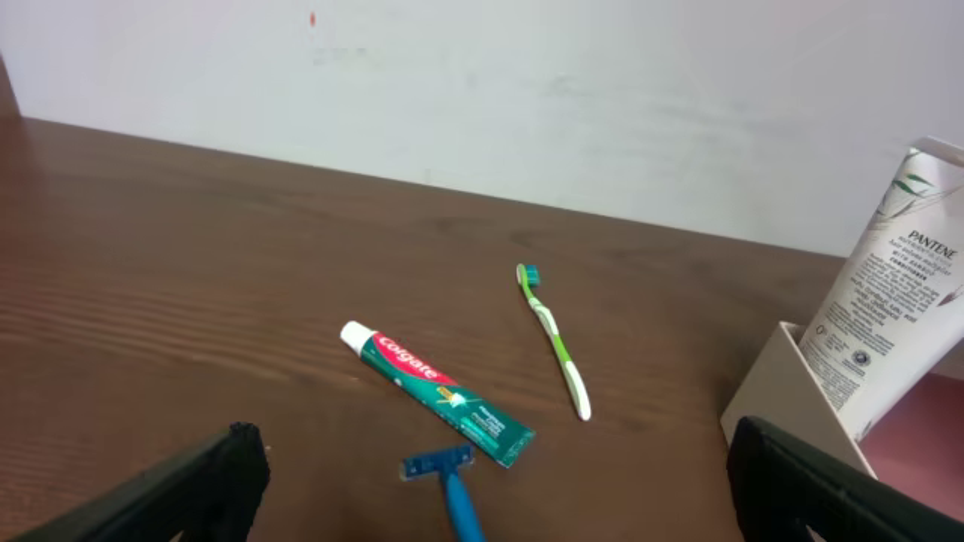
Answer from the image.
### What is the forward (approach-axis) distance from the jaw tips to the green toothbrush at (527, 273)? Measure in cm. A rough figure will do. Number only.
34

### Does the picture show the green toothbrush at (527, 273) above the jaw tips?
yes

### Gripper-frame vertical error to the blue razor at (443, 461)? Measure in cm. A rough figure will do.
down: 15

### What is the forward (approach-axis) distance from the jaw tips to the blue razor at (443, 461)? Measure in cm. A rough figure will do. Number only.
13

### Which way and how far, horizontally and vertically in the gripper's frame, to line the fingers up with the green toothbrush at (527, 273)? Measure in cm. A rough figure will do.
right: 4 and down: 13

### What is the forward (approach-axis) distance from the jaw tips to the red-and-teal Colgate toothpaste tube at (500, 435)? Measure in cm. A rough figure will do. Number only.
15

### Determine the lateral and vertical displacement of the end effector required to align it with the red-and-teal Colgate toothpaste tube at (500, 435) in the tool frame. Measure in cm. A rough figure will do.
right: 1 and down: 14

